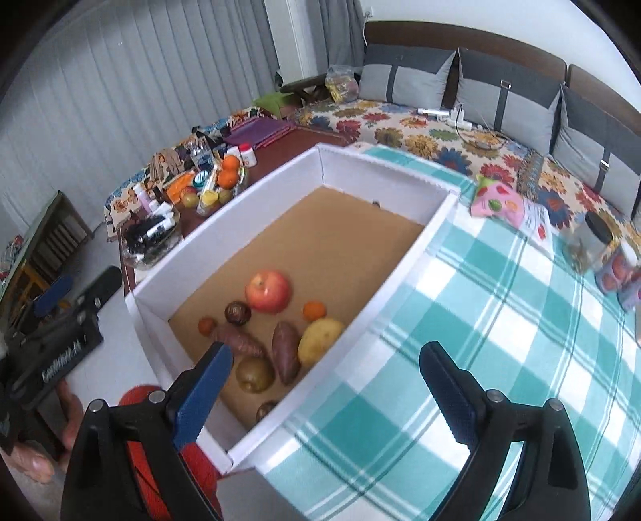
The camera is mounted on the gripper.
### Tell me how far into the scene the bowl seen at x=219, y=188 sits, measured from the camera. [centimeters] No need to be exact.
67 cm

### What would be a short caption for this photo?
Robot grippers beside a box of produce

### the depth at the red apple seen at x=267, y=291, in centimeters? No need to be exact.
34 cm

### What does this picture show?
Black robot grippers reach toward a white-sided box holding fruit and vegetables on a table with a checked cloth, with a floral-covered sofa and grey cushions behind it.

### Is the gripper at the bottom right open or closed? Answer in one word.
Open

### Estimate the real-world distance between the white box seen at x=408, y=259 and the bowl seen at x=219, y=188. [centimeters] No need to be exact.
62 cm

